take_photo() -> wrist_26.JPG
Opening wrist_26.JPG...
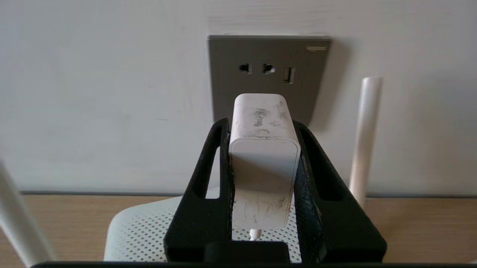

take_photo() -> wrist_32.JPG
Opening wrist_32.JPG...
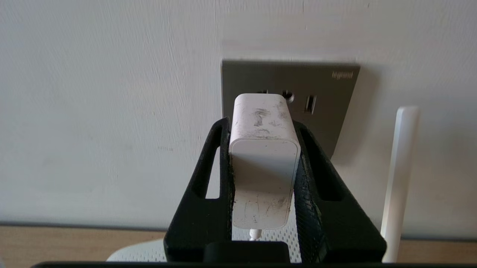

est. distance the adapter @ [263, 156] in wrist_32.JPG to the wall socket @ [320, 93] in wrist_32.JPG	8.7 centimeters
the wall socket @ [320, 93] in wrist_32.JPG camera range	16.3 centimeters
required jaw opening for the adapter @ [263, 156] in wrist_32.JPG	2.7 centimeters
